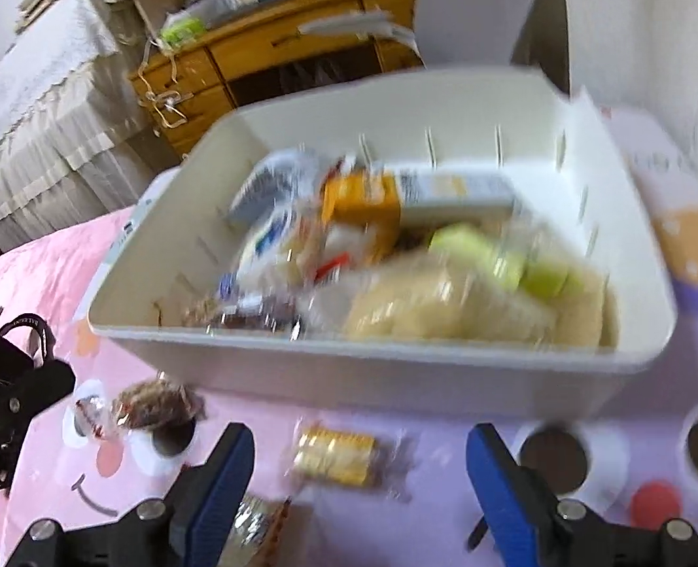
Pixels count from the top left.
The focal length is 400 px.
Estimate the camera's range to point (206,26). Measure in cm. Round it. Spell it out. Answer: one hundred thirteen centimetres
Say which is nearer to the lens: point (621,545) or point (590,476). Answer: point (621,545)
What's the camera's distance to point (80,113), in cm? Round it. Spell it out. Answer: one hundred thirteen centimetres
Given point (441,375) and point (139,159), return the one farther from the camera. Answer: point (139,159)
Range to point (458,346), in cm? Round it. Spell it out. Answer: thirteen centimetres
